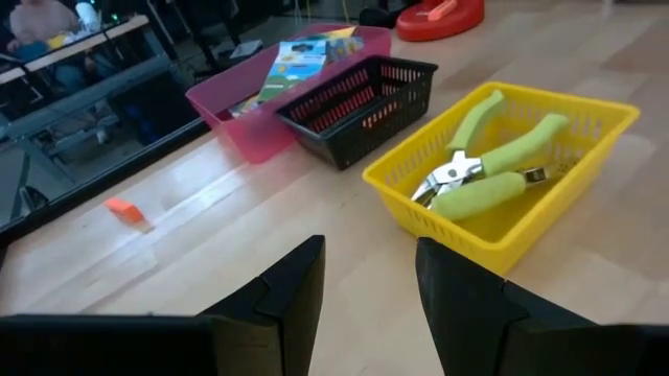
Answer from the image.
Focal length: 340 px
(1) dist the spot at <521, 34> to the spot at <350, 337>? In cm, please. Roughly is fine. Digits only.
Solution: 49
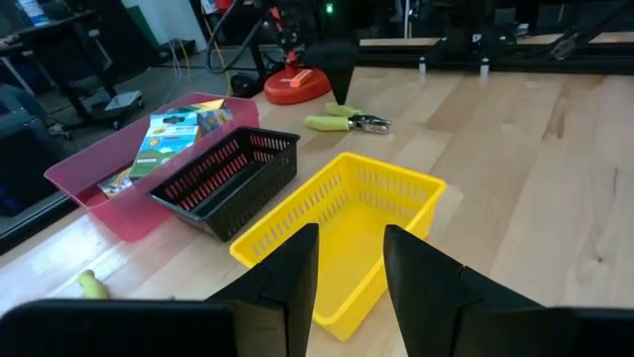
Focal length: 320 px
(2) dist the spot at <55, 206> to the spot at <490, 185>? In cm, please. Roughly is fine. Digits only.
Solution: 58
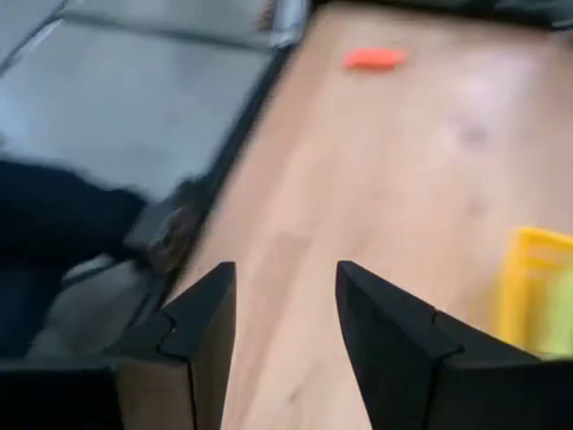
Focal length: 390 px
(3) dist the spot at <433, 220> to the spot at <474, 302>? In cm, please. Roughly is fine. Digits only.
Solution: 8
